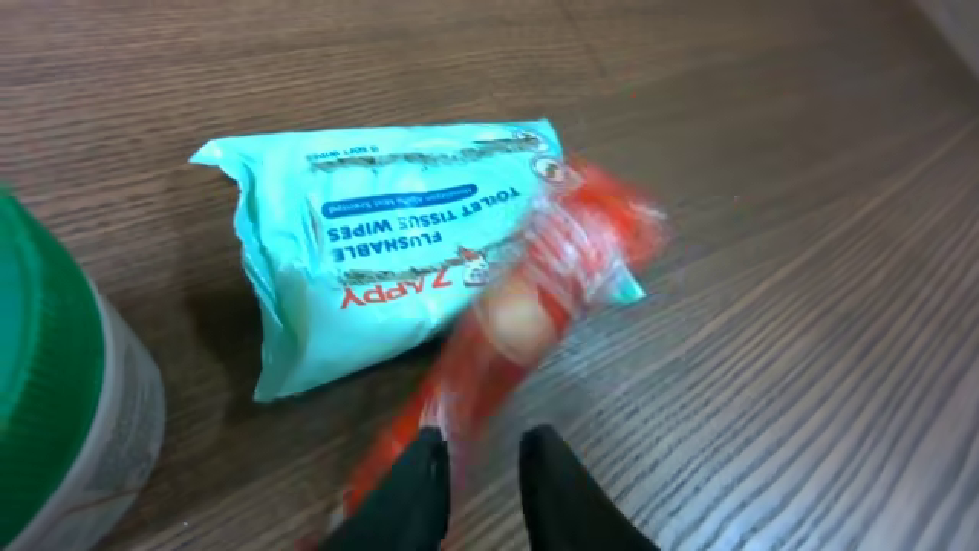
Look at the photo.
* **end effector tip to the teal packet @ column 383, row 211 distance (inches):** 3
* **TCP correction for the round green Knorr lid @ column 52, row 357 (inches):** left: 2 / up: 1
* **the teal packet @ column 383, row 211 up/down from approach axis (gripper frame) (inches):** up: 1
